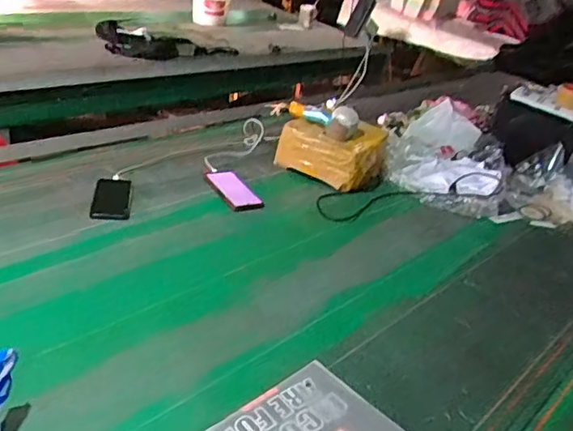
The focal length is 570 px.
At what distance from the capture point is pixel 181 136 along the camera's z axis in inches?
60.98

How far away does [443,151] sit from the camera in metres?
1.619

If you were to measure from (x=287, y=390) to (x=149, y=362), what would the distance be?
243 mm

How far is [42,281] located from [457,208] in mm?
955

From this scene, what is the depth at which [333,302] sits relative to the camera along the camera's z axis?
3.268 ft

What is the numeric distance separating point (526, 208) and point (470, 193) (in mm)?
185

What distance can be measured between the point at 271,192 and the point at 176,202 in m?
0.243

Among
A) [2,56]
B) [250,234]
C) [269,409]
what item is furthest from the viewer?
[2,56]

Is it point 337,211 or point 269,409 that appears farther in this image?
point 337,211

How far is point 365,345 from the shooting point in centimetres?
90.8

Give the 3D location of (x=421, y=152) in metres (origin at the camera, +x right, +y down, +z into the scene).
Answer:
(0.409, -0.190, 1.717)

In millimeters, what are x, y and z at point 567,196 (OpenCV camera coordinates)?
(710, -48, 1430)

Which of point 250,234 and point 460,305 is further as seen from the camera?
point 250,234

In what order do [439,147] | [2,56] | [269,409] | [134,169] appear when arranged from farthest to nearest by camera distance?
[2,56]
[439,147]
[134,169]
[269,409]

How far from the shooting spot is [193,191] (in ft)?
4.289

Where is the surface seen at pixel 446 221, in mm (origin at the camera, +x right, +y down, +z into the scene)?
(380, 14, 1347)

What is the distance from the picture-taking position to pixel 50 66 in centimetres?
206.0

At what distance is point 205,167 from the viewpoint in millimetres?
1436

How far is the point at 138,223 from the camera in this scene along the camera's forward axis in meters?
1.175

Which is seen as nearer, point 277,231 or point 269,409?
point 269,409

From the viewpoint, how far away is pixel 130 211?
47.43 inches

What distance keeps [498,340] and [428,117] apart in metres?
1.018

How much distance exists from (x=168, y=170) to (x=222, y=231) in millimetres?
265
